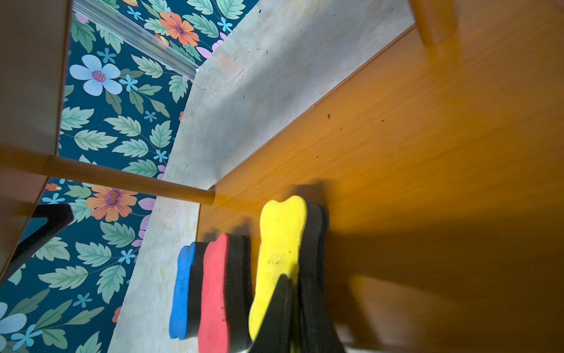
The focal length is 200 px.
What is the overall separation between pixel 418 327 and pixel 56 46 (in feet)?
0.64

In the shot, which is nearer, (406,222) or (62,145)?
(406,222)

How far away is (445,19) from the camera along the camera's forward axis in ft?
0.29

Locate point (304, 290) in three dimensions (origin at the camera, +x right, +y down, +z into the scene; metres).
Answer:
(0.006, 0.044, 0.078)

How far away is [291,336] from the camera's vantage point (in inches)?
2.57

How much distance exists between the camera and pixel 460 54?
90mm

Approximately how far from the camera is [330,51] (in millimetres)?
164

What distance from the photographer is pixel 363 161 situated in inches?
4.28

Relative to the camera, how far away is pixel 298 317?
2.82 inches

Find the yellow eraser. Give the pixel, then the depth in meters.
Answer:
(280, 241), 0.099 meters

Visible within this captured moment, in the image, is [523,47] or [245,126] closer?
[523,47]

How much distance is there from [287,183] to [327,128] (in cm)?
4.6

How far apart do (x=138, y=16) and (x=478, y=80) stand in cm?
67.7

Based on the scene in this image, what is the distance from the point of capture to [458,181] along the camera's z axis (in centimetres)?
7.8

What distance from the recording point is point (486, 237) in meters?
0.07

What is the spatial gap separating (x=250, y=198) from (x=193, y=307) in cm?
9.2

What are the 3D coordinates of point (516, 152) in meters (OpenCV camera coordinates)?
(0.080, -0.006, 0.070)

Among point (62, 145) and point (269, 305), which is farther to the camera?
point (62, 145)
